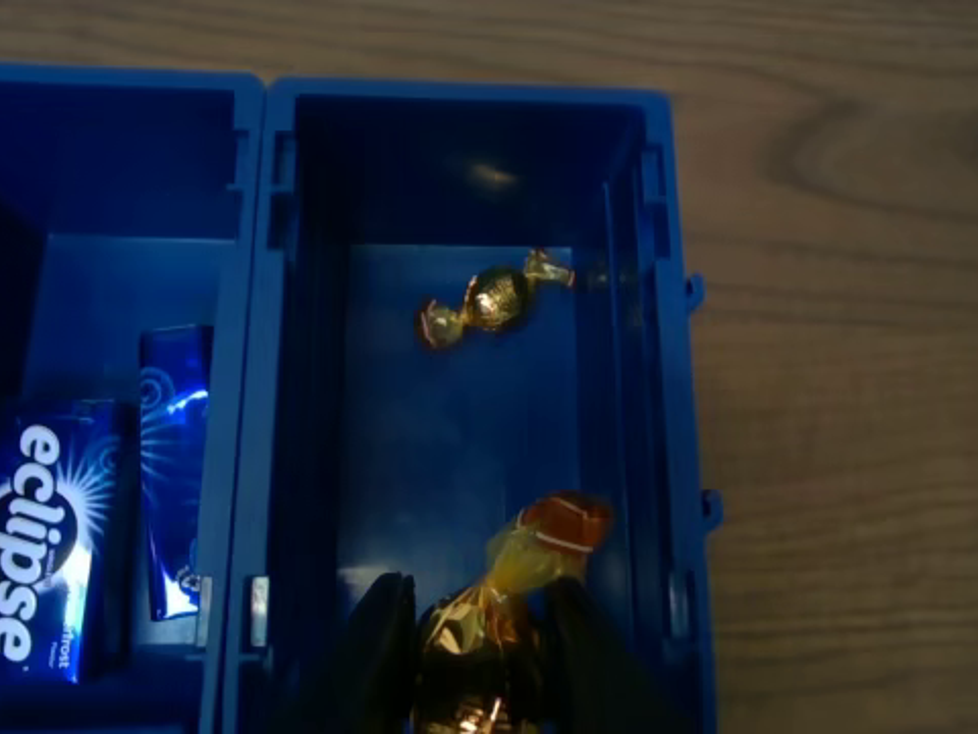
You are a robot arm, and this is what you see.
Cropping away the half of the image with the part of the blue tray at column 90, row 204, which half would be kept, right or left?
right
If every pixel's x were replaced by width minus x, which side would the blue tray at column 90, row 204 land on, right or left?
right
